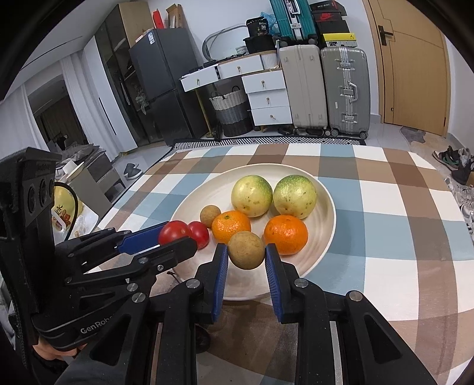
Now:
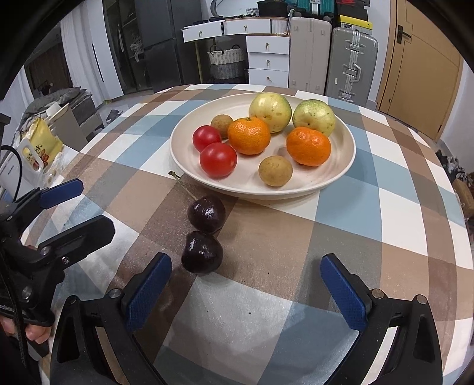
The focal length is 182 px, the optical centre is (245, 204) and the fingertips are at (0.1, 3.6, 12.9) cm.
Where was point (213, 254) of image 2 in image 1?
[206, 343]
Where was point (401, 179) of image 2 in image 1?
[396, 234]
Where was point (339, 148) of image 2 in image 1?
[323, 221]
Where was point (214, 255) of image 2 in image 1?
[206, 344]
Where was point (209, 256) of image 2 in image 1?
[202, 344]
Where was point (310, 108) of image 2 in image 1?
[285, 192]
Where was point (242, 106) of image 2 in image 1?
[231, 183]
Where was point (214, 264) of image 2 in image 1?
[206, 347]
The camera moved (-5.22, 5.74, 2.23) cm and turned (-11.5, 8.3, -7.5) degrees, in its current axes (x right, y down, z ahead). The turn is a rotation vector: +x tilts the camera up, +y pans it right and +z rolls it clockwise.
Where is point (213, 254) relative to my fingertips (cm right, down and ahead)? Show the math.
In image 1: (206, 343)
Lens distortion: too large to triangulate
Depth by eye ~ 11.9 cm
Right of the camera ~ -2.2 cm
Down from the camera ~ 3.4 cm
From the fingertips = (right, down, depth) - fingertips = (-2.2, 3.4, 11.9) - (0.1, 3.6, 12.9) = (-2.3, -0.2, -1.0) cm
Is that point where the fingertips would close? maybe
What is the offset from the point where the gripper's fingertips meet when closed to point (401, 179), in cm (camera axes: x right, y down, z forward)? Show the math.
In image 1: (396, 234)
Lens distortion: too large to triangulate
Depth by eye ~ 17.6 cm
Right of the camera ~ 20.9 cm
Down from the camera ~ -3.4 cm
From the fingertips = (right, down, depth) - fingertips = (20.9, -3.4, 17.6) - (0.1, 3.6, 12.9) = (20.8, -7.0, 4.7) cm
Is that point where the fingertips would close? no
